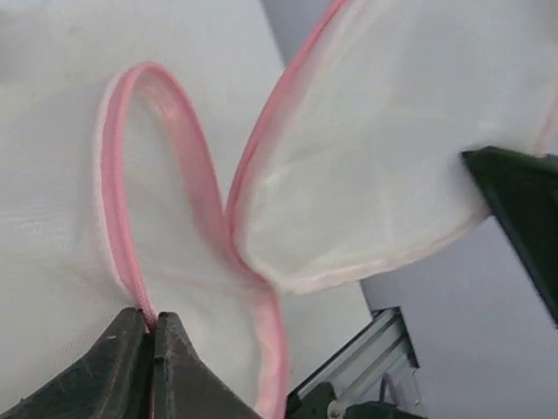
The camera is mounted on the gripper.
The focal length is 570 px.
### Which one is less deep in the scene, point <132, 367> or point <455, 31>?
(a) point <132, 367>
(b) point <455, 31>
(a)

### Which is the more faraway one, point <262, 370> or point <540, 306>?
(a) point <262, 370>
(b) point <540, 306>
(b)

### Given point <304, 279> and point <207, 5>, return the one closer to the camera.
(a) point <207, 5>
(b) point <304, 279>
(b)

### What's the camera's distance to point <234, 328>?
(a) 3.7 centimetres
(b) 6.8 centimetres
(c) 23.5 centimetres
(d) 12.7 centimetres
(c)

